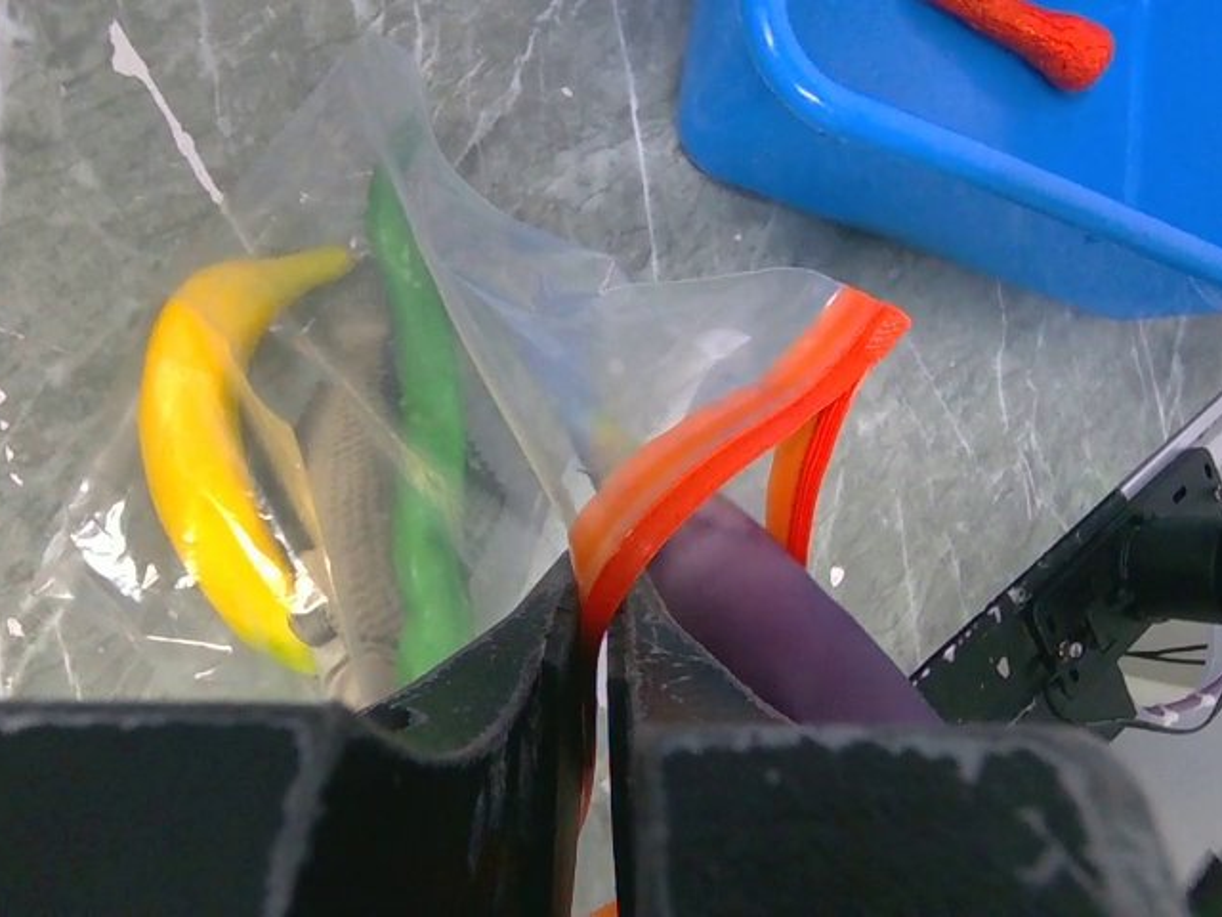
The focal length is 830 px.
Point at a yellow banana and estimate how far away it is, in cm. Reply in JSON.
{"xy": [228, 300], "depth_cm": 31.1}
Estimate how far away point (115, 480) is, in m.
0.300
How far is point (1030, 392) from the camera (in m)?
0.496
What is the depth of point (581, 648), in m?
0.107
